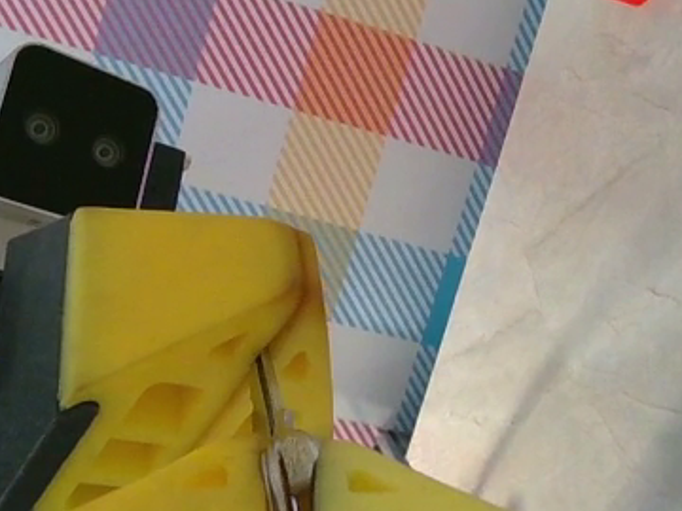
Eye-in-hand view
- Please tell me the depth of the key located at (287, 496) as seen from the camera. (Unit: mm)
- I'd estimate 84 millimetres.
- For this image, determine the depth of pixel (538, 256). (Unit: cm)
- Its depth is about 50.5 centimetres.
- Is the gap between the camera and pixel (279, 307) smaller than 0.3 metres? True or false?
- true
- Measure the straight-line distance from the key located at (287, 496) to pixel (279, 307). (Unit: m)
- The distance is about 0.032 metres.
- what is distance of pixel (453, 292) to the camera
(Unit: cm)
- I'd say 69.7 centimetres.
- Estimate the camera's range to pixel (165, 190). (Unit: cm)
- It's about 20.2 centimetres away.
